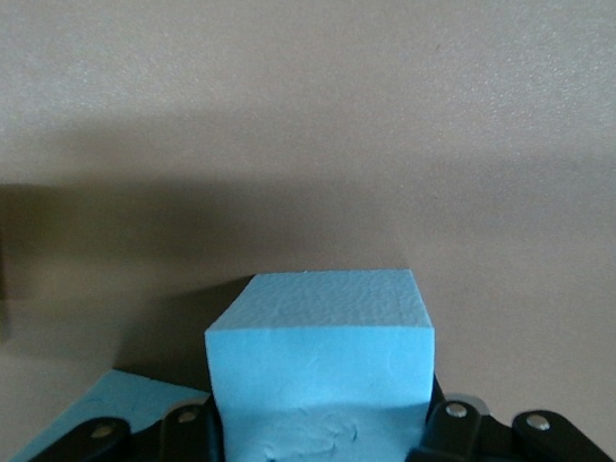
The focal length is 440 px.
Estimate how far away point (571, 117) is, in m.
0.16
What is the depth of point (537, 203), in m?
0.17
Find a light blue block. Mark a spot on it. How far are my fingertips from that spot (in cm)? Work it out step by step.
Where the fingertips would meet: pixel (332, 369), depth ≈ 16.4 cm
Light blue block: pixel (322, 356), depth ≈ 10.7 cm
Forward = object depth - fingertip depth = 10.7 - 16.4 = -5.7 cm
Right of the fingertips ≈ 0.1 cm
Down from the fingertips ≈ -2.4 cm
Distance = √(forward² + right² + down²) = √((-5.7)² + 0.1² + (-2.4)²) = 6.2 cm
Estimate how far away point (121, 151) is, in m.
0.16
